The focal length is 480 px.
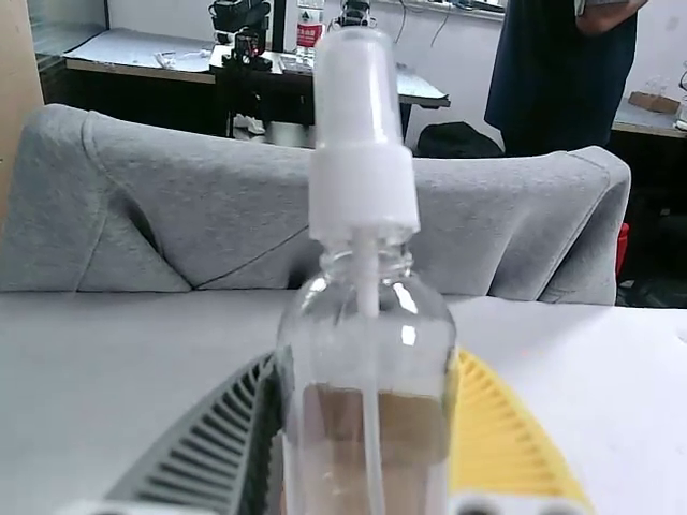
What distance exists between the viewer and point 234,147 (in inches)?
11.80

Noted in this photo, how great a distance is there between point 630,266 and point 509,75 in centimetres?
91.7

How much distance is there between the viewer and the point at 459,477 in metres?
0.083

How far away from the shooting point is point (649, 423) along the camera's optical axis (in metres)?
0.403

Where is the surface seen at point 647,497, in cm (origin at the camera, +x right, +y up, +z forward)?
(21.6, -16.9, 34.3)

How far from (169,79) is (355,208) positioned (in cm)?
149.6

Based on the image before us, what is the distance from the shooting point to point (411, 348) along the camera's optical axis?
98mm

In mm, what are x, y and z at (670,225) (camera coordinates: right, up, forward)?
(1033, 107, 1541)

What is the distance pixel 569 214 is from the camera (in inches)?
16.42

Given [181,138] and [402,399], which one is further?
[181,138]

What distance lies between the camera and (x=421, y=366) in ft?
0.323

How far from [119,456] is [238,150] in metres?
0.216

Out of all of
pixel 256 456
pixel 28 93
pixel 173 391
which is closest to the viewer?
pixel 256 456

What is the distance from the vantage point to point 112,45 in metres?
1.444

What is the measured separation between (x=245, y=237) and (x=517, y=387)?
0.264 m

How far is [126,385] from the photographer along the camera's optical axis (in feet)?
1.211

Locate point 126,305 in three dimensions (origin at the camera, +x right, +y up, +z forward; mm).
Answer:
(-195, -41, 433)

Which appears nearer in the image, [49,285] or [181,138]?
[181,138]

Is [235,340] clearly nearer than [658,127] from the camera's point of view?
Yes

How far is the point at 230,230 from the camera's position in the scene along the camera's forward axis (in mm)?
369

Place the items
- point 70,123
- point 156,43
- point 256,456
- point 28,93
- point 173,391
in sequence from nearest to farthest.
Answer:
point 256,456 < point 70,123 < point 173,391 < point 28,93 < point 156,43

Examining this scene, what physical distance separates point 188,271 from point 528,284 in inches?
13.34

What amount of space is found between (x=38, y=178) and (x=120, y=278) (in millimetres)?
128
